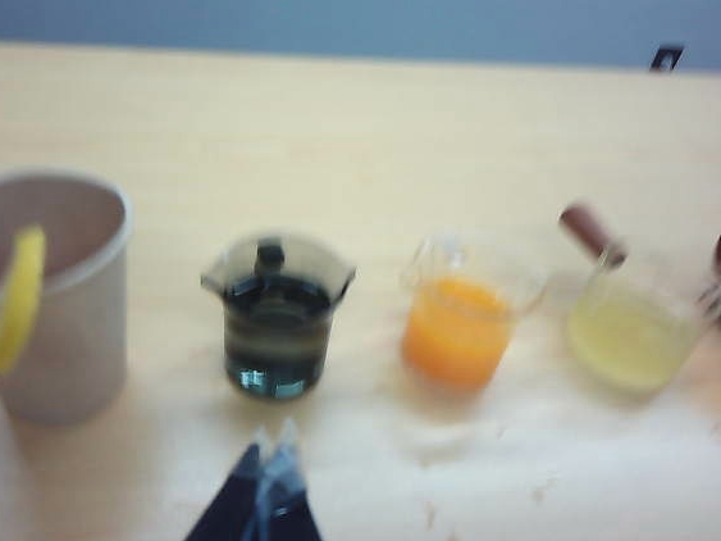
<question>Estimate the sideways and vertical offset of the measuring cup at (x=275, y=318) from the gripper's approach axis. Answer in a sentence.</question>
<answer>Go 1.2 cm to the left and 7.1 cm down.</answer>
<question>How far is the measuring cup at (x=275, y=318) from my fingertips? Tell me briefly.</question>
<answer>15.2 cm, roughly.</answer>
